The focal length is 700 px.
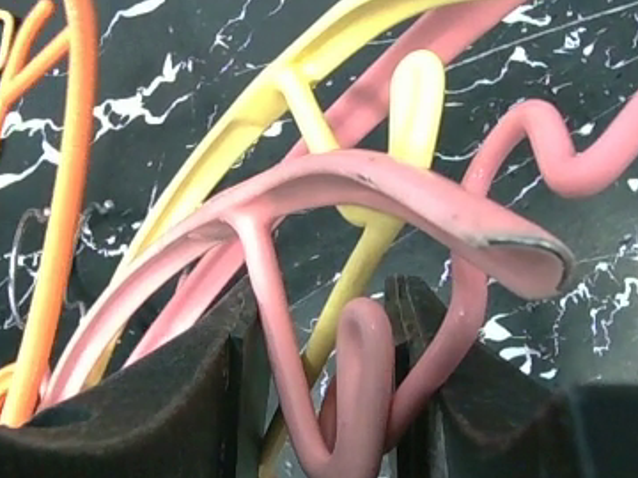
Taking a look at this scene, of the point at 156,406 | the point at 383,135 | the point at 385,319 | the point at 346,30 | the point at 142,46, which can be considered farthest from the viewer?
the point at 142,46

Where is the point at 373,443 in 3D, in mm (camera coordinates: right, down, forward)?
(8, 28, 98)

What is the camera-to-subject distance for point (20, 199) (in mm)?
346

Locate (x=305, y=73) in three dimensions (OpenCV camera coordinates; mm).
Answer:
(-3, -34, 142)

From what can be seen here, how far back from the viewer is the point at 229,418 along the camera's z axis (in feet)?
0.29

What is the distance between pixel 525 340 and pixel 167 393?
0.20 metres

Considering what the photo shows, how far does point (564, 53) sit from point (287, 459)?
0.631 ft

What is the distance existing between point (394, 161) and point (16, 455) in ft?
0.21

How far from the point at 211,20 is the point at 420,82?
9.28 inches

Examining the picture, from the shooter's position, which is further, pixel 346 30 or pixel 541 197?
pixel 541 197

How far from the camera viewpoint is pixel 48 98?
0.35 m

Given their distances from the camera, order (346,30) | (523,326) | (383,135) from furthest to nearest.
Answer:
(383,135), (523,326), (346,30)

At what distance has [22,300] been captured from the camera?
33.9 cm

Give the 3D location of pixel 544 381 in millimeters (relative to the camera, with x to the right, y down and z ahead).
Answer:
(82, 52, 250)

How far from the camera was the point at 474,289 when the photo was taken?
0.319ft

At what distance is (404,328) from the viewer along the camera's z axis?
10.8 cm

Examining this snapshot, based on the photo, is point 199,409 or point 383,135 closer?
point 199,409

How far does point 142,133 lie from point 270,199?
217mm

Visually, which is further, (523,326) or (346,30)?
(523,326)

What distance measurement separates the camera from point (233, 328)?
10.8cm

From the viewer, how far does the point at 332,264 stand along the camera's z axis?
284 mm

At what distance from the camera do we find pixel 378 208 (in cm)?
10.0
